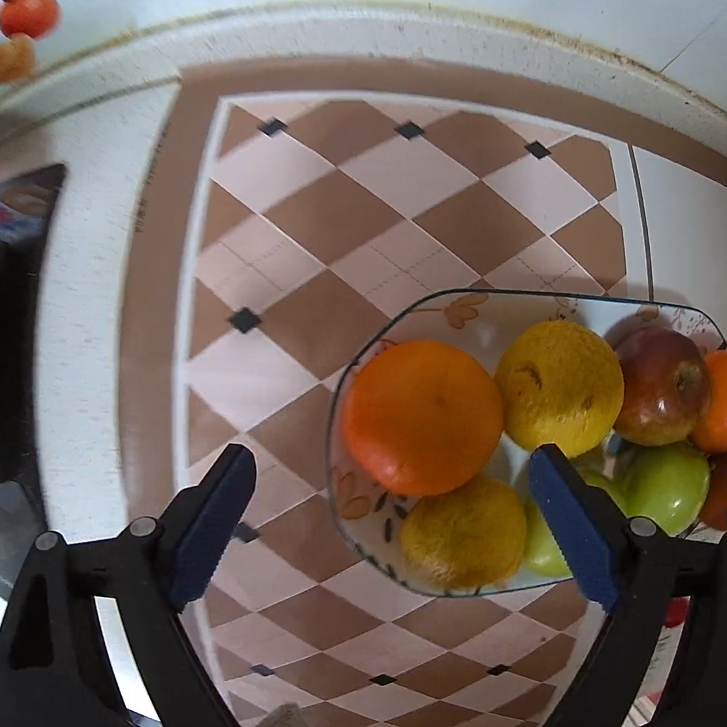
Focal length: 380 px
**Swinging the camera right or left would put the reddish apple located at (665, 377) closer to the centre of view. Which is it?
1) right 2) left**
1

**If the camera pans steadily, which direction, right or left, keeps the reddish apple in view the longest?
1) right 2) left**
1

